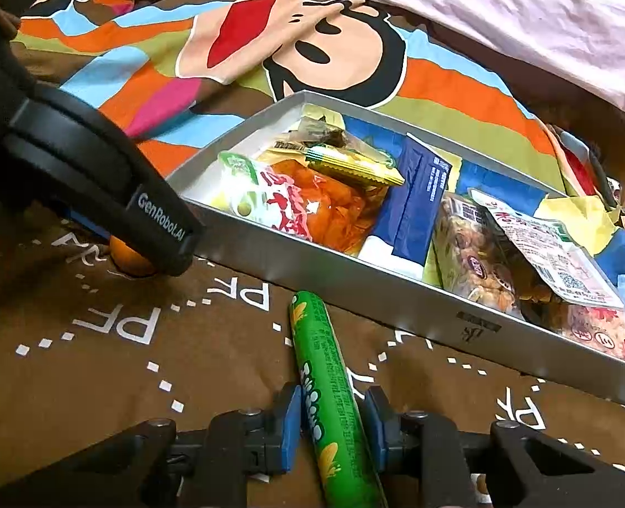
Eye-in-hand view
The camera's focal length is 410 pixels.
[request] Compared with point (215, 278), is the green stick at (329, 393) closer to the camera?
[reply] yes
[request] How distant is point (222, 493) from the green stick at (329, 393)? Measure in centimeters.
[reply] About 7.3 cm apart.
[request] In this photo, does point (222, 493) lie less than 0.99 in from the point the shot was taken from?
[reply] no
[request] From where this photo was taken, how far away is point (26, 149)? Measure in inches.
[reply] It's roughly 3.1 in from the lens.
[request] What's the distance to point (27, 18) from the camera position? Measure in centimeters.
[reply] Around 39.3 cm.
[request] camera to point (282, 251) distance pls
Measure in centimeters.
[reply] Depth: 20.8 cm.
